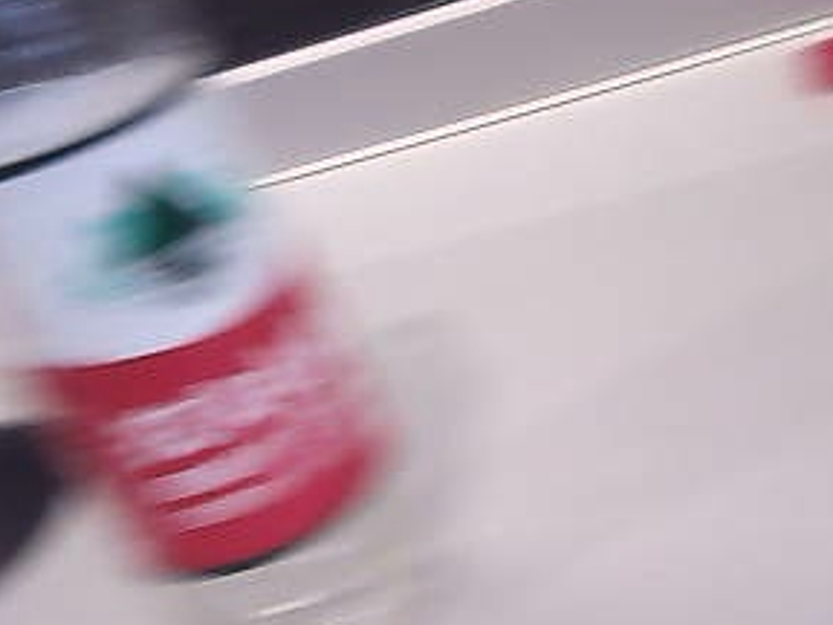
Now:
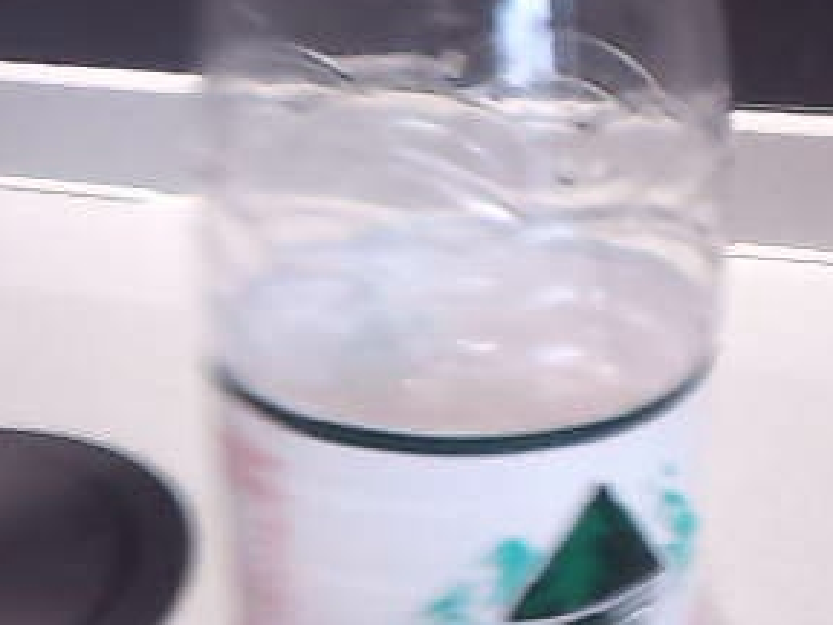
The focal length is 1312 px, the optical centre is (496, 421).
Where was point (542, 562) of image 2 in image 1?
[106, 230]
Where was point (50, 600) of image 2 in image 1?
out of view
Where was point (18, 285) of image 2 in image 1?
out of view
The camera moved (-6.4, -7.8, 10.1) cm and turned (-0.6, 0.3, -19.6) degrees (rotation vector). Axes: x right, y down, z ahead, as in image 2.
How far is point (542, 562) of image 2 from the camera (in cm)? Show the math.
Same point in image 1: (106, 230)
Lens distortion: small
Without the rotation = (106, 230) rotated by (0.6, -0.3, 19.6) degrees = (187, 94)
Disparity in y = 94 - 562 = -468 px
Pixels from centre = 94 - 421 = -327 px
Depth = (focal length * move down - pixels from centre * move ahead) / disparity = (1312 * (-7.8) - (-327) * 10.1) / (-468) = (-10233.6 - (-3302.7)) / (-468) = -6930.9 / (-468) = 14.8 cm
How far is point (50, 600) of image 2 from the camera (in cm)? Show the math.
Same point in image 1: out of view, so can't triangulate
Depth ~ 33.8 cm
